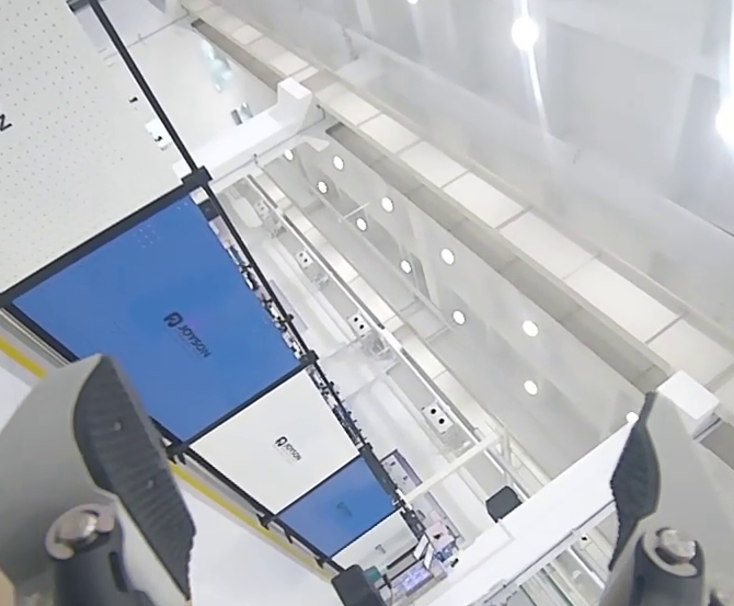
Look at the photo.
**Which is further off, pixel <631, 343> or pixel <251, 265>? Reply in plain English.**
I think pixel <631, 343>.

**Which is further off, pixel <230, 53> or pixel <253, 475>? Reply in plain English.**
I think pixel <230, 53>.

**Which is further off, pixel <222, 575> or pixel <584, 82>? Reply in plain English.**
I think pixel <584, 82>.

